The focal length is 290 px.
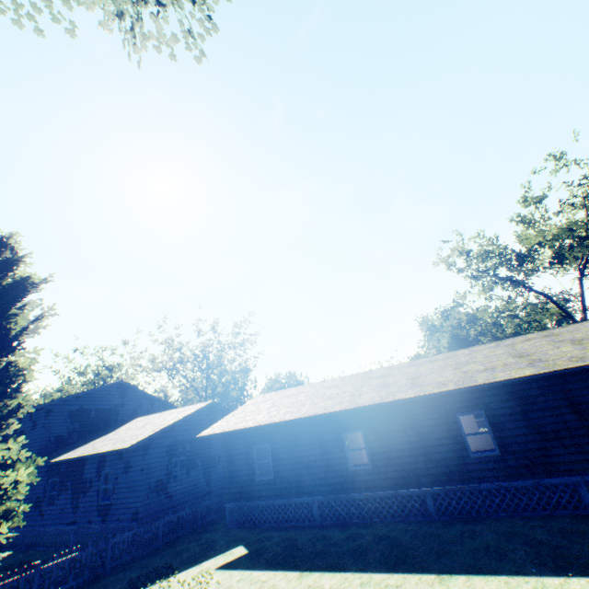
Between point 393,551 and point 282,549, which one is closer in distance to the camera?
point 393,551

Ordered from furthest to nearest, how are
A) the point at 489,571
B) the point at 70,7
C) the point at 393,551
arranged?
the point at 70,7 → the point at 393,551 → the point at 489,571

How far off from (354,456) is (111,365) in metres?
57.3

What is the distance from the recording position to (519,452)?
1097cm

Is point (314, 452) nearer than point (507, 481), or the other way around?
point (507, 481)

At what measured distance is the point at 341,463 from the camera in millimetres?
13531

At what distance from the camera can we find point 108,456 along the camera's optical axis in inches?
659

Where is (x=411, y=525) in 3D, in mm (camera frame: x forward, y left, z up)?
(11297, -4501, -8879)

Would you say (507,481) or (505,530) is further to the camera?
(507,481)

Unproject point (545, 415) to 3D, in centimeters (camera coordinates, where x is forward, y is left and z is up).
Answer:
(1097, -934, -451)

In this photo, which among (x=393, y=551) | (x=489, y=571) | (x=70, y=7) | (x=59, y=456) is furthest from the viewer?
(x=59, y=456)

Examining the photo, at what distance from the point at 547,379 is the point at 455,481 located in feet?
17.4

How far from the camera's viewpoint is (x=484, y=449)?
19.1 m

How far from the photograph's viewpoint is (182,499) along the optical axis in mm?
17000

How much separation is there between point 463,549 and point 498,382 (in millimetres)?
5468

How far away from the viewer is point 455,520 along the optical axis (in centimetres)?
1113

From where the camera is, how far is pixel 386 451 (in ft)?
42.3

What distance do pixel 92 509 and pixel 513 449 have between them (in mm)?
20692

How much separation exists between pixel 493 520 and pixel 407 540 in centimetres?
333

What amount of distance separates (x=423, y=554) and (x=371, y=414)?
207 inches

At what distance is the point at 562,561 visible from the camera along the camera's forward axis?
737 centimetres

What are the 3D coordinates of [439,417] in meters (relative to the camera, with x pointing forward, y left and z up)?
(12.42, -6.11, -5.18)

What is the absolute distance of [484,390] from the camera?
12.0 meters
